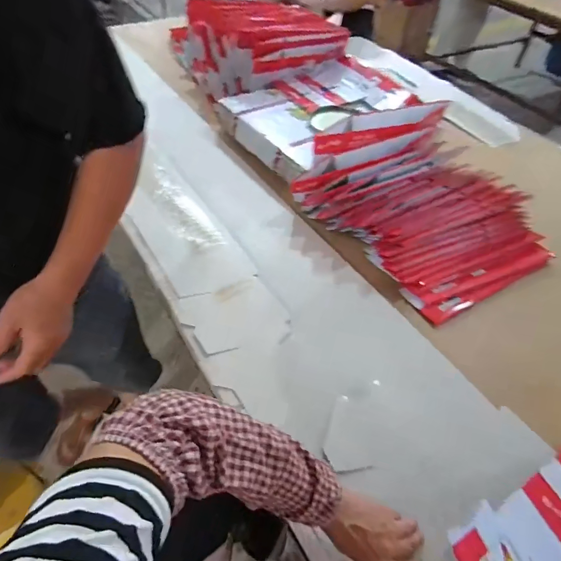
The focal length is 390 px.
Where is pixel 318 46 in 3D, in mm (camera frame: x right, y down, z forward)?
(120, -733, 1260)

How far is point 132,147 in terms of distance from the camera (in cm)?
53.2

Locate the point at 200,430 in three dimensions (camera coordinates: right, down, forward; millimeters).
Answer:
(-66, 125, 318)

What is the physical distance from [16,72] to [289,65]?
860mm

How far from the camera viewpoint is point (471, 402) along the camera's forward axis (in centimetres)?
61.2

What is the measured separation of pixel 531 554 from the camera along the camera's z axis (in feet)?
1.525

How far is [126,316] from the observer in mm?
818

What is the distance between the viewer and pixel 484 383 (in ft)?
3.219

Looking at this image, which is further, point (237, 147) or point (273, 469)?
point (237, 147)

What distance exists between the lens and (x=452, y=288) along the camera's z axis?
0.789 meters

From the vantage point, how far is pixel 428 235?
2.626ft

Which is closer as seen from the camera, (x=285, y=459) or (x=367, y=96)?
(x=285, y=459)

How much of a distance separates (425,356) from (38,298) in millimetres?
609

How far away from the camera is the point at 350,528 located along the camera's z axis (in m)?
0.436

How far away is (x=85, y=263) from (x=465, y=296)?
2.245 ft

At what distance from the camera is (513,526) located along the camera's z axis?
1.564ft

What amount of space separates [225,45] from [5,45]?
863 mm

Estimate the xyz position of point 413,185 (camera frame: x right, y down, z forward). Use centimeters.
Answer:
(30.9, -21.9, 91.4)

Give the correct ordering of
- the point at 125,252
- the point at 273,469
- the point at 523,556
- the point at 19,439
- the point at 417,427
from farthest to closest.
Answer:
1. the point at 125,252
2. the point at 19,439
3. the point at 417,427
4. the point at 523,556
5. the point at 273,469

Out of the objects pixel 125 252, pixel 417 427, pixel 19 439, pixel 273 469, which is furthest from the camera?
pixel 125 252

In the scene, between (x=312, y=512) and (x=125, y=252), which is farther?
(x=125, y=252)

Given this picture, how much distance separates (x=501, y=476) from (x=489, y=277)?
0.408m

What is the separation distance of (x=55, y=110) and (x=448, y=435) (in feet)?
2.748
